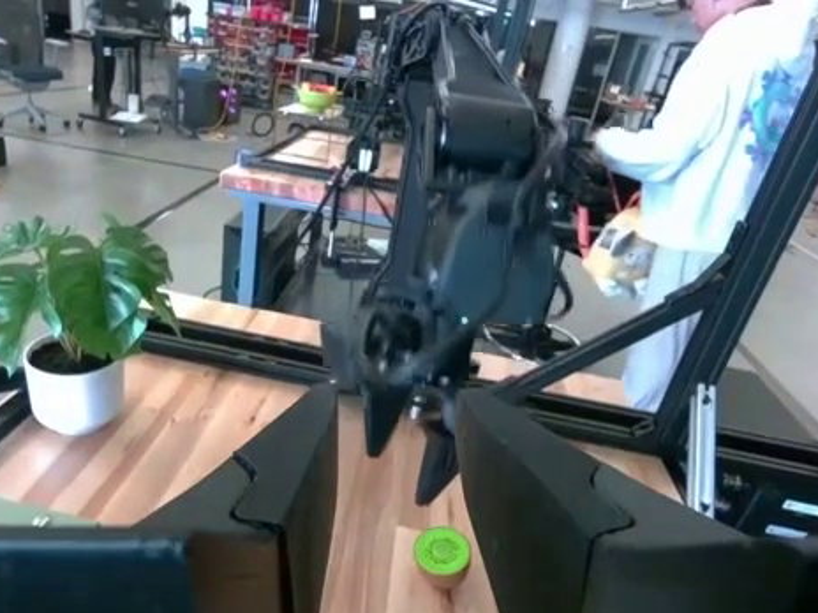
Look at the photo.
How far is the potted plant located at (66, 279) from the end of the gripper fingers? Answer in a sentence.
The gap between the jaw tips and the potted plant is about 44.8 centimetres.
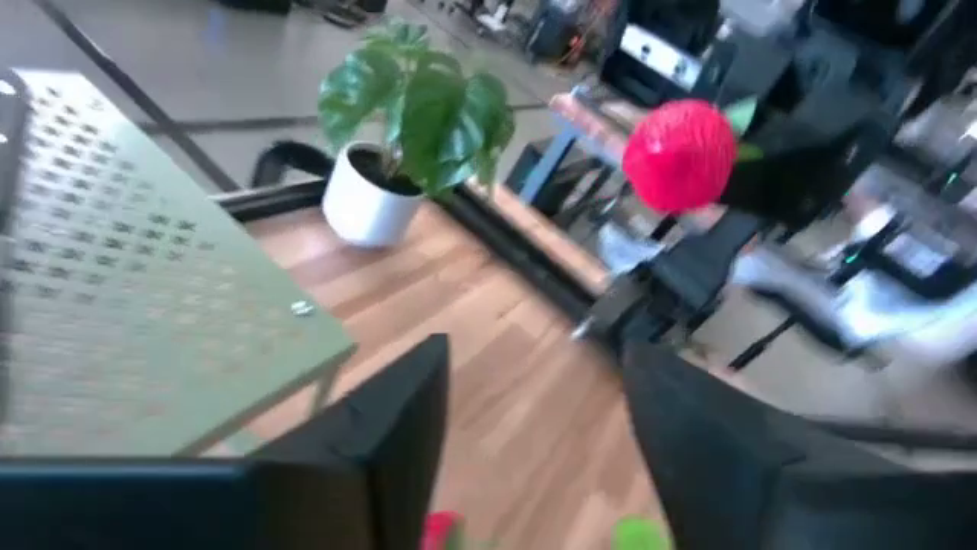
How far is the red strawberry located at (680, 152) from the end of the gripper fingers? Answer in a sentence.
The gap between the jaw tips and the red strawberry located at (680, 152) is about 7.1 centimetres.
